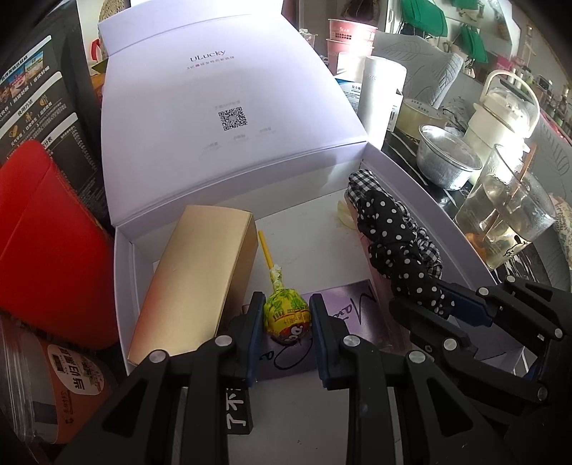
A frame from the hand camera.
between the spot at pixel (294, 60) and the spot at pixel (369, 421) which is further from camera the spot at pixel (294, 60)
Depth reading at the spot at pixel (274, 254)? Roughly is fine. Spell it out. one hundred seventy-three millimetres
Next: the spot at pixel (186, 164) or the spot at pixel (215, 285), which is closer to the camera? the spot at pixel (215, 285)
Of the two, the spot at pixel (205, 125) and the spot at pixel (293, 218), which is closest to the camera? the spot at pixel (205, 125)
